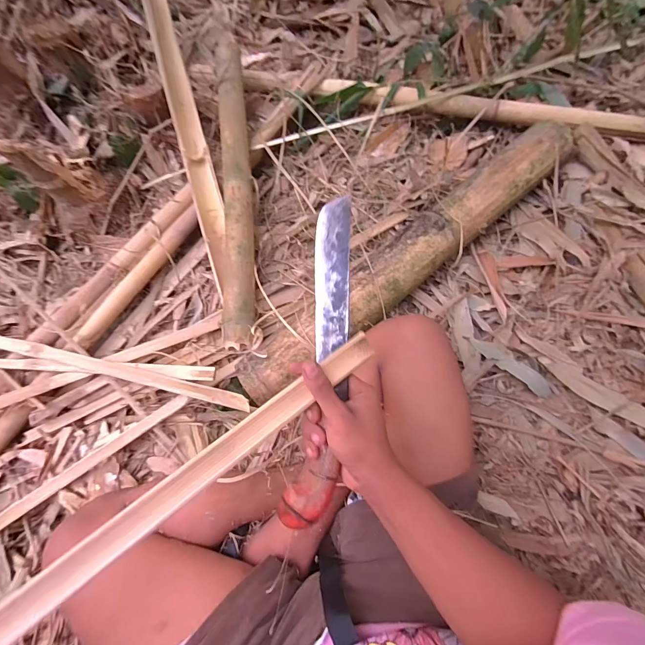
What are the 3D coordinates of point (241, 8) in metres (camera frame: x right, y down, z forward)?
(-0.237, -0.931, 0.973)

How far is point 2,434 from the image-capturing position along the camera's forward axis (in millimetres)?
717

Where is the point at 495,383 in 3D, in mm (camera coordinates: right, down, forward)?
(321, 112, 625)

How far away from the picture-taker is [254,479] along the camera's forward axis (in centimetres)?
54.1

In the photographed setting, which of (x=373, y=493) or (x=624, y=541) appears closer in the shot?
(x=373, y=493)

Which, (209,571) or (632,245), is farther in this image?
(632,245)

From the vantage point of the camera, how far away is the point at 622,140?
0.73 m

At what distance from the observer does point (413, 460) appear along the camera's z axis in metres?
0.45

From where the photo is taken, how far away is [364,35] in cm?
101.5

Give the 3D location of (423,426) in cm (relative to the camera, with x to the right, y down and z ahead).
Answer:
(13.5, 13.6, 45.5)

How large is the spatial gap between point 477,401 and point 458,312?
17.7 cm

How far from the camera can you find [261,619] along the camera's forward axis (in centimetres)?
41.5

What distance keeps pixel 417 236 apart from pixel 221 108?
0.57m

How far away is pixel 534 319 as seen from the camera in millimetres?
656

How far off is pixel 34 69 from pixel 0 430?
0.90m

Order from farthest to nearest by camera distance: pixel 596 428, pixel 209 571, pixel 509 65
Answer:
pixel 509 65 → pixel 596 428 → pixel 209 571

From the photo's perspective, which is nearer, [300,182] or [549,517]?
[549,517]

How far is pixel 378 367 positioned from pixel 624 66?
115.1 cm

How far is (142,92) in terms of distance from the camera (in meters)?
0.81

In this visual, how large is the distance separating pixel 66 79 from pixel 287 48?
23.88 inches

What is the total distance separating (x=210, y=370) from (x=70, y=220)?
1.896ft

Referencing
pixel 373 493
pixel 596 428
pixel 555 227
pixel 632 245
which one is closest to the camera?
pixel 373 493

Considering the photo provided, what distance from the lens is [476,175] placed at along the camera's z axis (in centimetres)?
70.5
